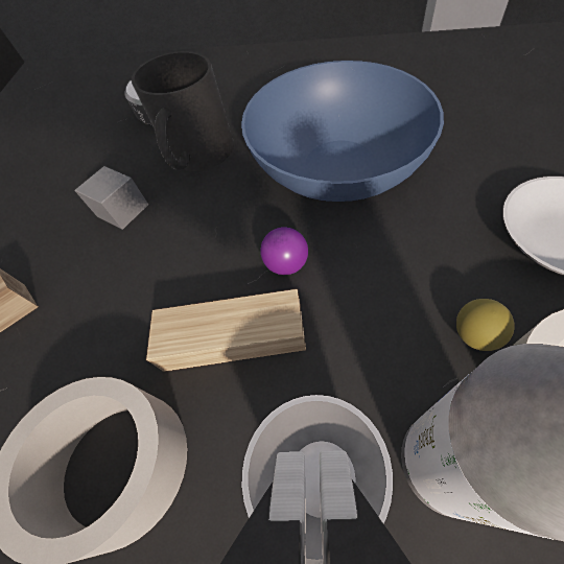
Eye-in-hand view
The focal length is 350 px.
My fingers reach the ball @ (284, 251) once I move 2.1 centimeters left, 7.0 centimeters up and 18.4 centimeters forward.
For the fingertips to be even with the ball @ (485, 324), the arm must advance 13.3 centimeters.
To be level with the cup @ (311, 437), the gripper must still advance 11.2 centimeters.
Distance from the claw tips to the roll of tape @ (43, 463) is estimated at 21.8 centimeters.
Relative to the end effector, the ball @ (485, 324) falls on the right.
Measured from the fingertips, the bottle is 7.4 centimeters away.
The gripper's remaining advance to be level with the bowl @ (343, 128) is 33.0 centimeters.
